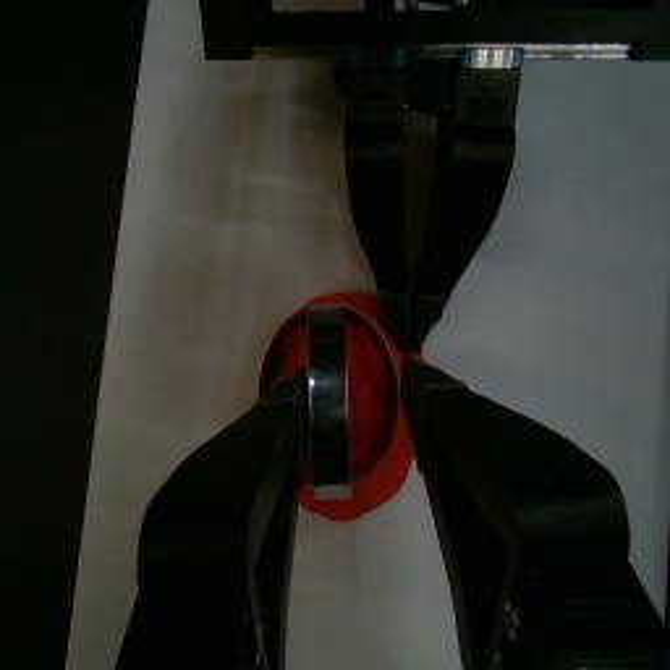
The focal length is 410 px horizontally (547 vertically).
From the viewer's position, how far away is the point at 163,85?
208 millimetres

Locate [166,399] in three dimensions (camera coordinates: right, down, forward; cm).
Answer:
(-8.3, 2.4, 20.2)

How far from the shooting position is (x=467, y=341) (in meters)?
0.206

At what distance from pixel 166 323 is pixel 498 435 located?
16.7 cm

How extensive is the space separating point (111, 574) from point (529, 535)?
7.94 inches

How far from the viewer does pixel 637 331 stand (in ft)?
0.680

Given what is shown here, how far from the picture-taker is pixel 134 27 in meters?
0.208

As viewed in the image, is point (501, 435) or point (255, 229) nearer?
point (501, 435)

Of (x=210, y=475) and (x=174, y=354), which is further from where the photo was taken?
(x=174, y=354)

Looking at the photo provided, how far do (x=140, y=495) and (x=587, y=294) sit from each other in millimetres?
237

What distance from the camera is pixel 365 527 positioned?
0.659ft

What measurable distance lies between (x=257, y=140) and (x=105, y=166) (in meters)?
0.077

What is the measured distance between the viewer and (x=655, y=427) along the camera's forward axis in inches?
8.08

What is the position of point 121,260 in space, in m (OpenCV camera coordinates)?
(-0.107, -0.028, 0.204)

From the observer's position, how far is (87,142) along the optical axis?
0.675 feet

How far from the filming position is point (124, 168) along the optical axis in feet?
0.675
